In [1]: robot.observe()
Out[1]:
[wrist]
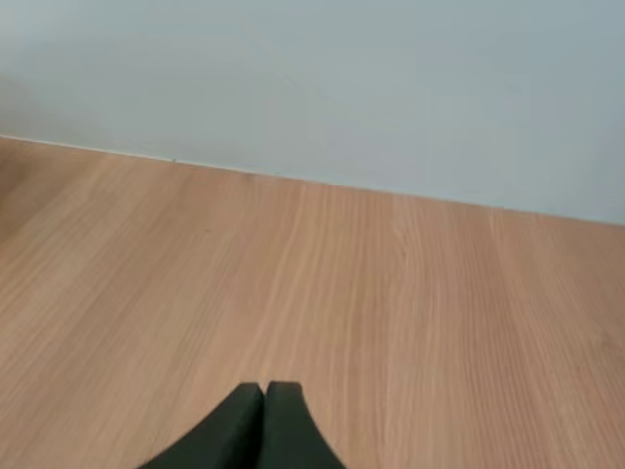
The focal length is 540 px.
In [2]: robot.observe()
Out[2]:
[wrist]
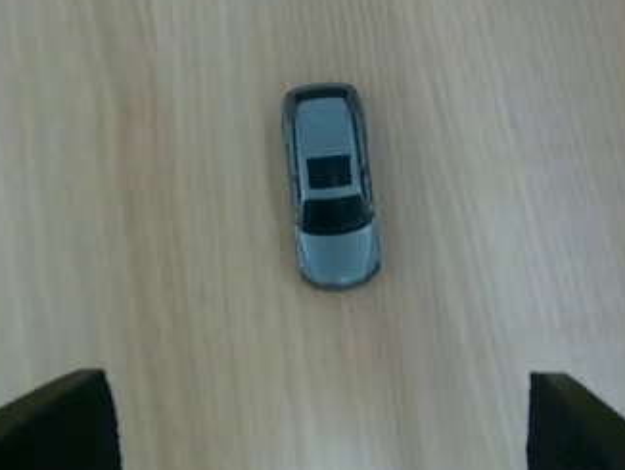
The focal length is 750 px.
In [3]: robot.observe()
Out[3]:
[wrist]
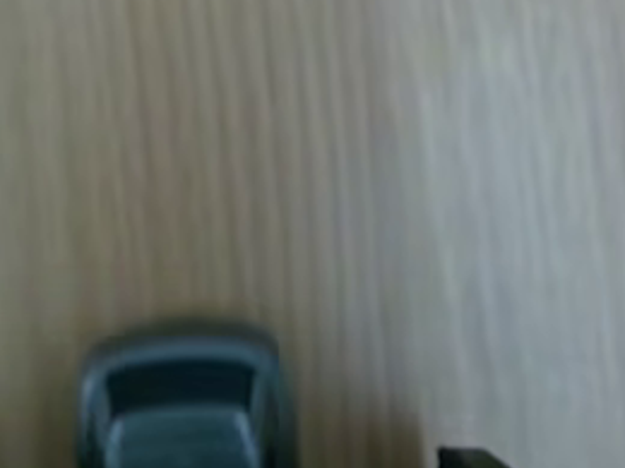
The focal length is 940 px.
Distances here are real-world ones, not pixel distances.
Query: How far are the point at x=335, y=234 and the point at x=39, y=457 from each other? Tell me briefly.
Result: roughly 0.047 meters
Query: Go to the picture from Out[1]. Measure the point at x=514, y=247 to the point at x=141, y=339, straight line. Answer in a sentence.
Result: I'd say 0.288 meters.
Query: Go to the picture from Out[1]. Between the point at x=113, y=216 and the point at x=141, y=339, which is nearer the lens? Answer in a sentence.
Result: It's the point at x=141, y=339.
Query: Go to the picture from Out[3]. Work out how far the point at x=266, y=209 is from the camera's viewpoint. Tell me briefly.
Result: 0.119 meters from the camera.
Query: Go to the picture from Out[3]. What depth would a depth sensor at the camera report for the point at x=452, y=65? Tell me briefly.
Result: About 0.121 meters from the camera.
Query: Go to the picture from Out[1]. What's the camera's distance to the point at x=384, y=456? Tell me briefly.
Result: Close to 0.254 meters.
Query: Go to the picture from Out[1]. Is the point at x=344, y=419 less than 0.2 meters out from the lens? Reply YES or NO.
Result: NO.
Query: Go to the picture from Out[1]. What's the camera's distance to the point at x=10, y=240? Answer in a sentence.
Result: Its depth is about 0.375 meters.
